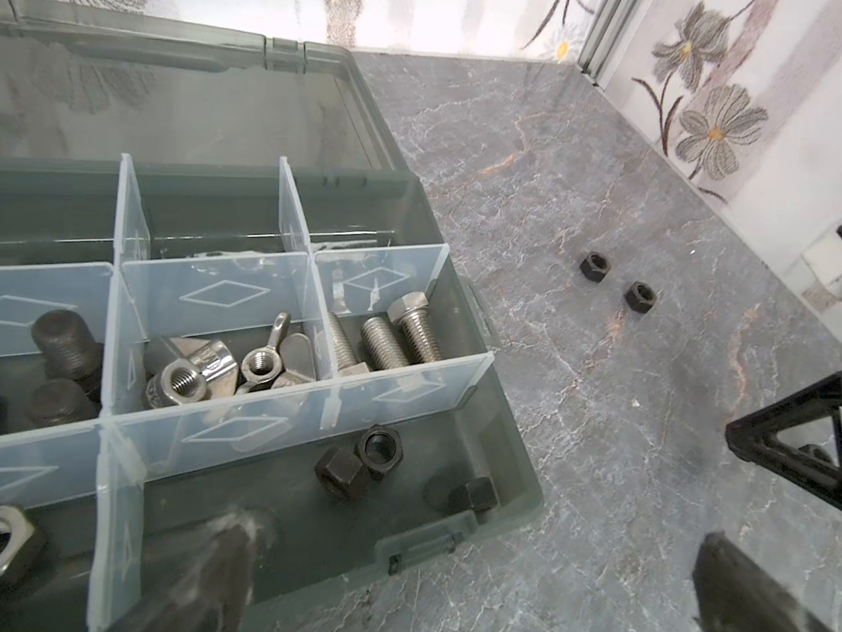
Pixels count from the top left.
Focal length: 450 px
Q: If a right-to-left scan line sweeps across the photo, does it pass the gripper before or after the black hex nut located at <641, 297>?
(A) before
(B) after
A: B
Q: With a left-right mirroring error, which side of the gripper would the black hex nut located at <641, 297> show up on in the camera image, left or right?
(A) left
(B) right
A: A
